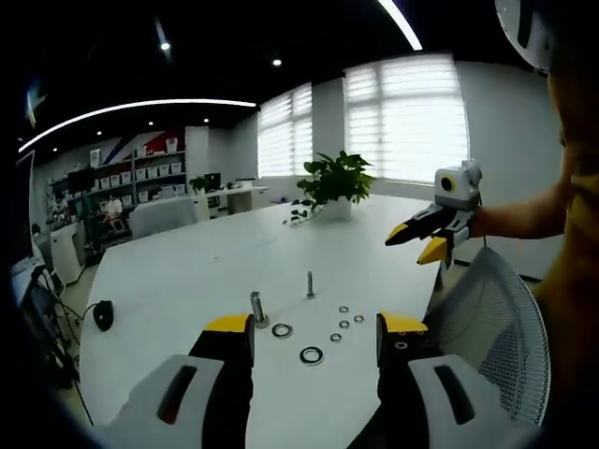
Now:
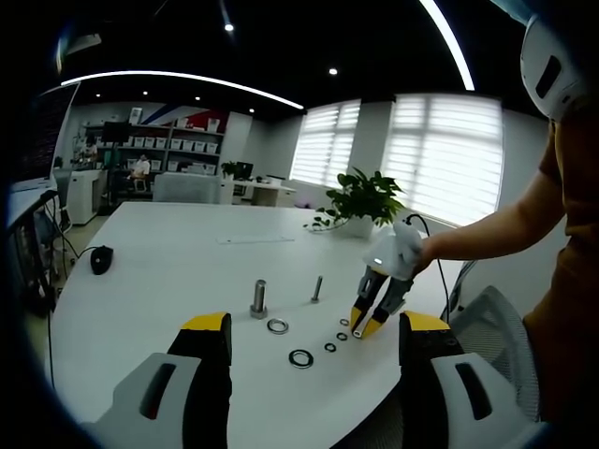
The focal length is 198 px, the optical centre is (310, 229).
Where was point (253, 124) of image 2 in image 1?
[211, 134]
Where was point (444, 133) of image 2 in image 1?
[400, 97]
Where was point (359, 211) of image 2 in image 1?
[333, 195]
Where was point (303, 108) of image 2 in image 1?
[256, 104]
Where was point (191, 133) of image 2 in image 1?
[153, 159]
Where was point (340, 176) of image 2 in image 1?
[306, 164]
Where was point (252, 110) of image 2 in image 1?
[206, 120]
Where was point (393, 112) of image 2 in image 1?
[345, 88]
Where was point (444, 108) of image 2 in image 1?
[395, 72]
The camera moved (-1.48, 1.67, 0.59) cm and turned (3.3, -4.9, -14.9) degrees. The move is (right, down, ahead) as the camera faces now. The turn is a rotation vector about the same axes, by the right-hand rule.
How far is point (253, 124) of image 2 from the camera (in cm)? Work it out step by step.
Match in image 1: (211, 134)
Lens distortion: too large to triangulate
Estimated depth ≈ 542.8 cm
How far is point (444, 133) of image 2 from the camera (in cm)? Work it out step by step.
Match in image 1: (400, 97)
Lens distortion: too large to triangulate
Estimated depth ≈ 206.0 cm
